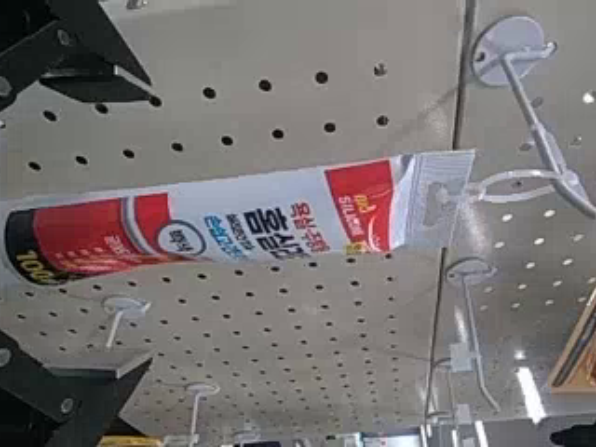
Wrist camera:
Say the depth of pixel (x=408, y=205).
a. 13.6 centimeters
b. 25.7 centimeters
a. 13.6 centimeters
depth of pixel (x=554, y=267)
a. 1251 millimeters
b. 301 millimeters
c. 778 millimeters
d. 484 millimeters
b. 301 millimeters
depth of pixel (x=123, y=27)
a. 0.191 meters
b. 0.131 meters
a. 0.191 meters
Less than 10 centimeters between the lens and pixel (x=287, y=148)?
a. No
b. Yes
a. No
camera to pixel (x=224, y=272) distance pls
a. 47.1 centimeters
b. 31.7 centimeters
b. 31.7 centimeters
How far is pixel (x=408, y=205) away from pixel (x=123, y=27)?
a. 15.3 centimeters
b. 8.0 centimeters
a. 15.3 centimeters
